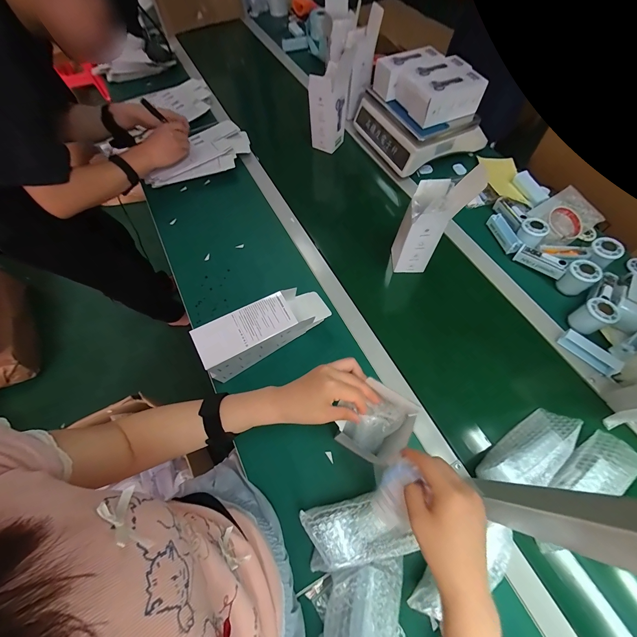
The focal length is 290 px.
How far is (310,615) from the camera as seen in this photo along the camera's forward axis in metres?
0.411

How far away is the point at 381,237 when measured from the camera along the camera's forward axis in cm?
103.8

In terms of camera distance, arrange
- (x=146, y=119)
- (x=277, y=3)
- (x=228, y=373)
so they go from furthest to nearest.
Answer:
(x=277, y=3)
(x=146, y=119)
(x=228, y=373)

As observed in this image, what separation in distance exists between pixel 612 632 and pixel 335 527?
0.396 metres

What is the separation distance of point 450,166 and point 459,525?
0.881 m

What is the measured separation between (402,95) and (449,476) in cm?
85.6

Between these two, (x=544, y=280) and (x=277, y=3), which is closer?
(x=544, y=280)

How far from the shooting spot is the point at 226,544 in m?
0.306

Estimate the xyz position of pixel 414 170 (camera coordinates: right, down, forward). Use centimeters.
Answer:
(25.5, -39.5, 76.4)

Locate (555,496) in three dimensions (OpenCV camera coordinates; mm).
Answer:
(248, 186, 300)

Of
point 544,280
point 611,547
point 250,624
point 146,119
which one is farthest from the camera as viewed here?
point 146,119

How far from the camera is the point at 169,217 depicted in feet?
2.524

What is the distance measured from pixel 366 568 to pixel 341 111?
39.32 inches

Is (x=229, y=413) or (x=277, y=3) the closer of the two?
(x=229, y=413)

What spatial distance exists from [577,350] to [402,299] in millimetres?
371

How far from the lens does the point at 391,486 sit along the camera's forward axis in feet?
1.086

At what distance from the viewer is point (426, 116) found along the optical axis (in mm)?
681

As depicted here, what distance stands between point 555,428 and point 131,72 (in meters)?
1.587

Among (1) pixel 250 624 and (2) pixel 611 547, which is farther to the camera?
(1) pixel 250 624

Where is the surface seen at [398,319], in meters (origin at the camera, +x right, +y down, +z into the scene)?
(0.221, 0.004, 0.795)

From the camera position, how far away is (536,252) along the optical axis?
643 millimetres

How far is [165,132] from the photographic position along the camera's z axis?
73.1cm

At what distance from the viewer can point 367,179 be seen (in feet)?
3.063
